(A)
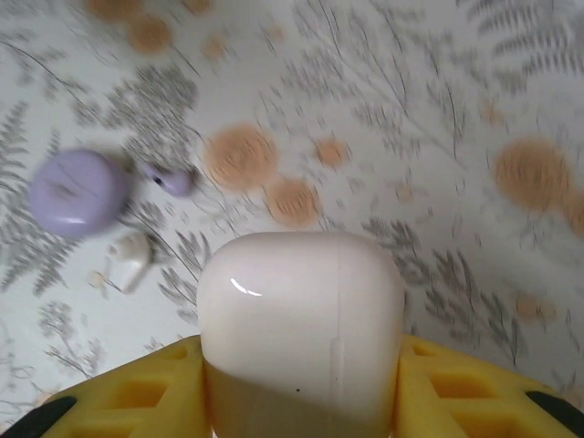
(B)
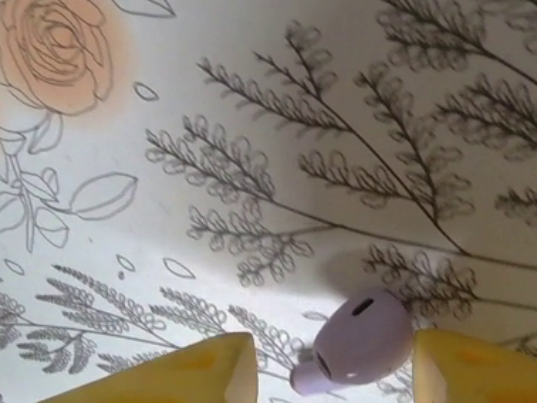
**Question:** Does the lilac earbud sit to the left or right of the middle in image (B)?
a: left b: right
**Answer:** b

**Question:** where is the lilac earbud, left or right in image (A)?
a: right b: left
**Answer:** b

